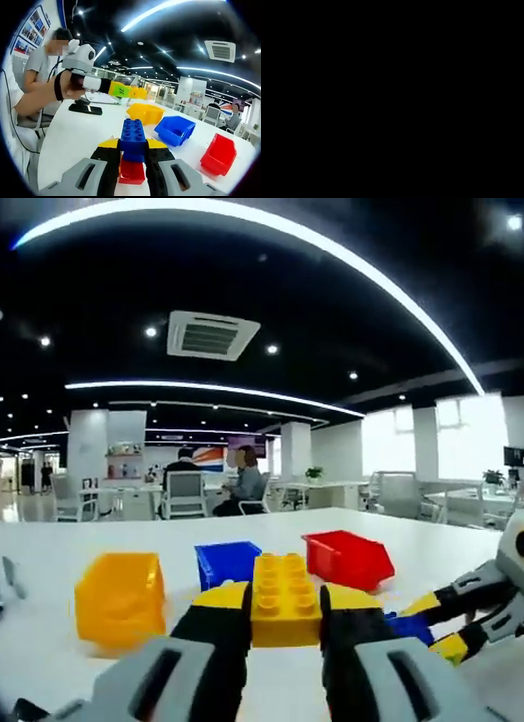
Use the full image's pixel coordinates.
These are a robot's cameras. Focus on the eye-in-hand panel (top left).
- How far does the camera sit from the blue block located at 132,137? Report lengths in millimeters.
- roughly 104 millimeters
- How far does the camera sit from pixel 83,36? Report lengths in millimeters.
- roughly 2630 millimeters
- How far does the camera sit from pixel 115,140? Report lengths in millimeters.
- roughly 97 millimeters
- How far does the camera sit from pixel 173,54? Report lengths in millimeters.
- roughly 2927 millimeters
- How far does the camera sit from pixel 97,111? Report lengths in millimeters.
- roughly 383 millimeters
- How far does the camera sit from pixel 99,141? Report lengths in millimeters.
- roughly 201 millimeters
